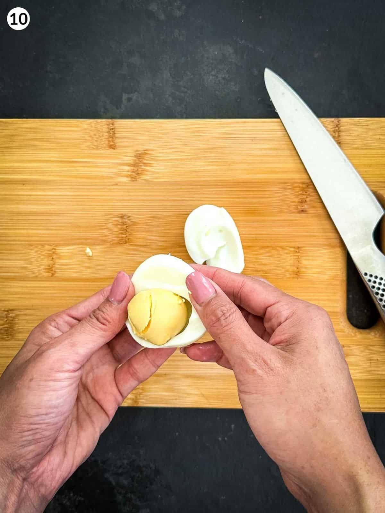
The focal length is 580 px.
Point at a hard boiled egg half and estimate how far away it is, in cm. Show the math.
Pixel: (163, 305)
Edges: (158, 254), (168, 347)
Size in pixels = √((168 − 158)² + (347 − 254)²) = 94 px
True size ≈ 5.4 cm
Distance from the camera = focal length × true size ÷ size in pixels = 580 × 5.4 ÷ 94 = 33.3 cm
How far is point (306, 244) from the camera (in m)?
0.43
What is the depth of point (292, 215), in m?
0.43
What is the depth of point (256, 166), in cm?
43.3
